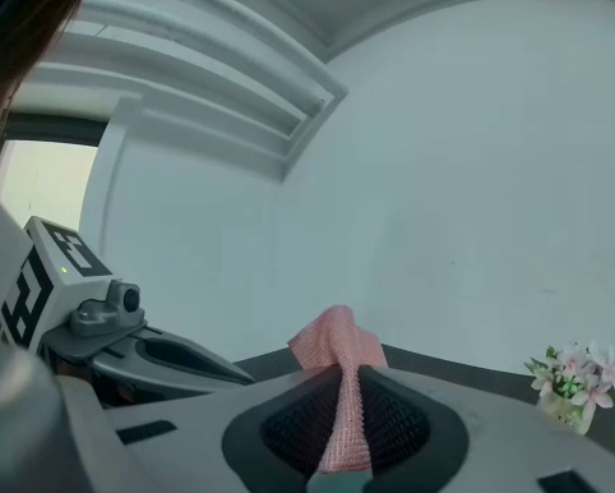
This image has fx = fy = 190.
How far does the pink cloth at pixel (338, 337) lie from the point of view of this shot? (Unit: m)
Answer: The camera is 0.112 meters from the pink cloth at pixel (338, 337).
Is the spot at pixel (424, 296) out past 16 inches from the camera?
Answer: yes
